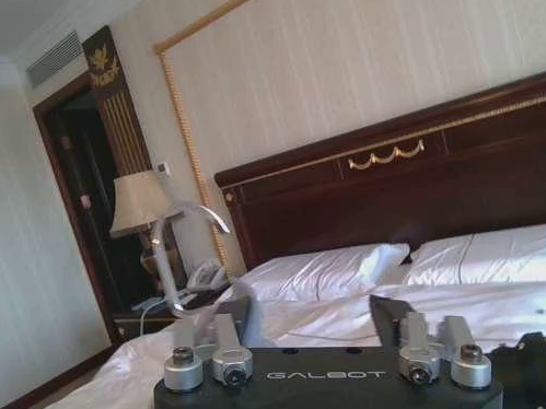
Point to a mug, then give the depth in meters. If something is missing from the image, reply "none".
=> none
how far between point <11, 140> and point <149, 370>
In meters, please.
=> 2.68 m.
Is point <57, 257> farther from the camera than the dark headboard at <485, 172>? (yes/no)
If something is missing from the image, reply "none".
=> Yes.
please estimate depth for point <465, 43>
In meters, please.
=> 1.63 m.
